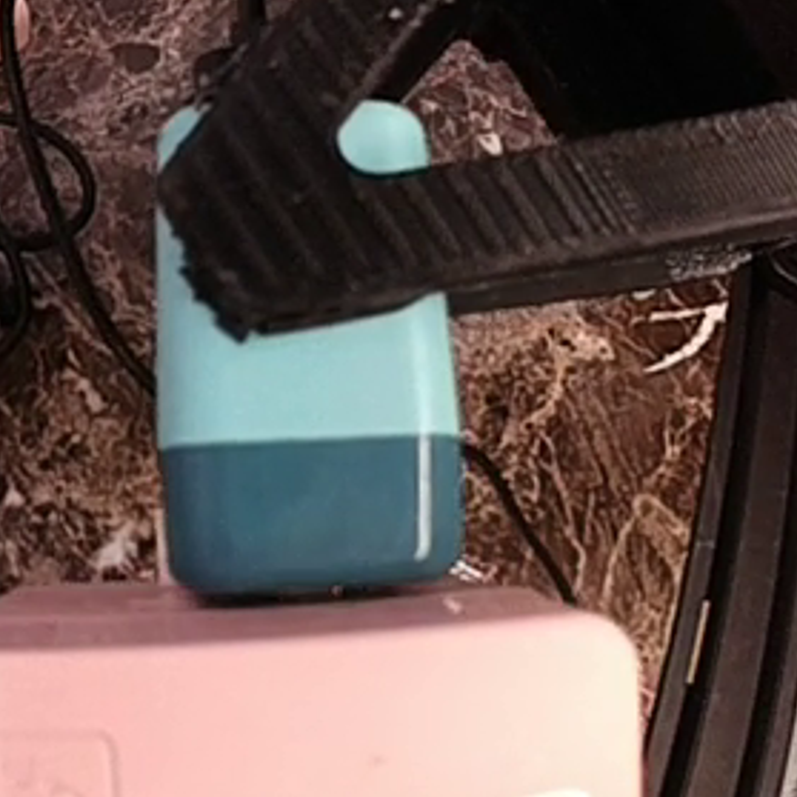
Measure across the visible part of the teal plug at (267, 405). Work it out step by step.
Actual size: about 2.5 cm
Edges: (158, 405), (455, 405)
Apparent size = 455 - 158 = 297 px
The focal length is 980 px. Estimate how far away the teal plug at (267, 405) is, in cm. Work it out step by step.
Depth = focal length * actual size / apparent size = 980 * 2.5 / 297 = 8.2 cm
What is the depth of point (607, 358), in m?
0.33
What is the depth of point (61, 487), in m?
0.26
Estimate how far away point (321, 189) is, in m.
0.08
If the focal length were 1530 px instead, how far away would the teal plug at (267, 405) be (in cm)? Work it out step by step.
Depth = focal length * actual size / apparent size = 1530 * 2.5 / 297 = 12.9 cm
